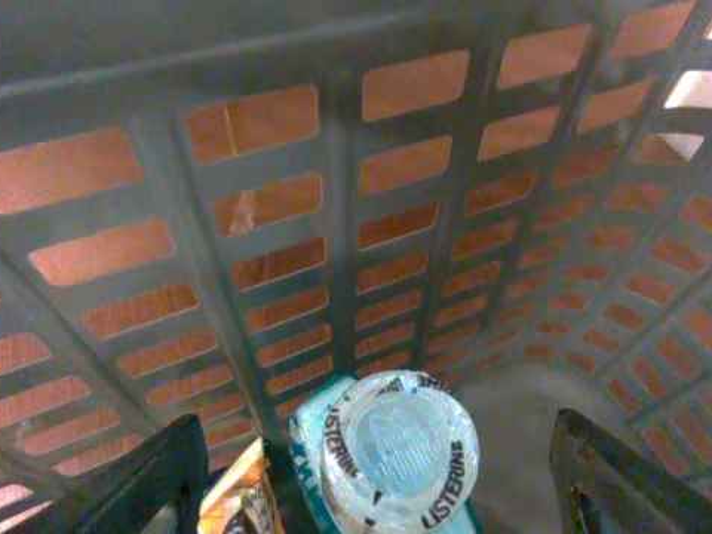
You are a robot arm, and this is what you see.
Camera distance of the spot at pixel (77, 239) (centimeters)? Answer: 9.8
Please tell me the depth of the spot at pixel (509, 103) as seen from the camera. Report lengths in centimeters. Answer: 12.0
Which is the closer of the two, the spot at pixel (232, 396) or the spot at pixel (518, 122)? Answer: spot at pixel (518, 122)
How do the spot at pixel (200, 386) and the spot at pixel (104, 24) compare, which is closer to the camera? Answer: spot at pixel (104, 24)
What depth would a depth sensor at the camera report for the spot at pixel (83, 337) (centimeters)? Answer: 11.9
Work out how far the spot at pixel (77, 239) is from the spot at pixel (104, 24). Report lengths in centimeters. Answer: 4.3
